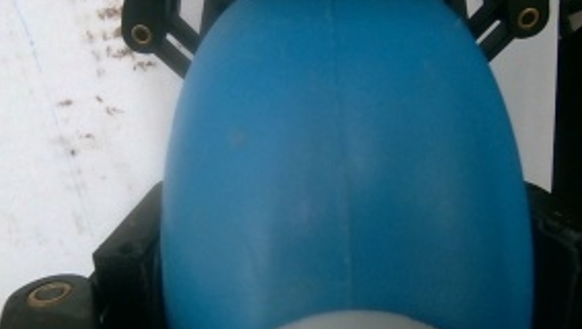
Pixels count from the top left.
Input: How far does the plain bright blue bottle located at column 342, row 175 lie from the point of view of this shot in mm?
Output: 64 mm
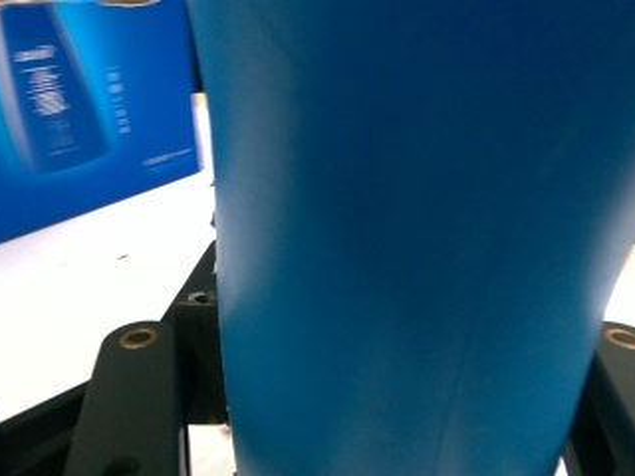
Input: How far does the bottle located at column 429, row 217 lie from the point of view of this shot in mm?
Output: 44 mm
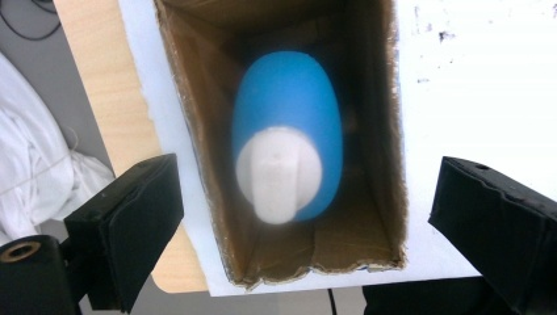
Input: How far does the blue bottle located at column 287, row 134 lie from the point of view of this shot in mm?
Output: 104 mm
